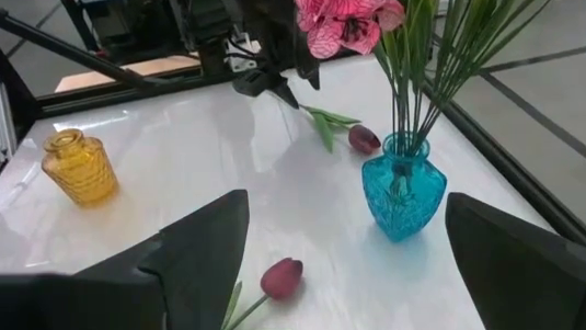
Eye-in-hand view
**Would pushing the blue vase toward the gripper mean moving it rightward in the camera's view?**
no

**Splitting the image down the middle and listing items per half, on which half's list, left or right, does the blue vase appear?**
right

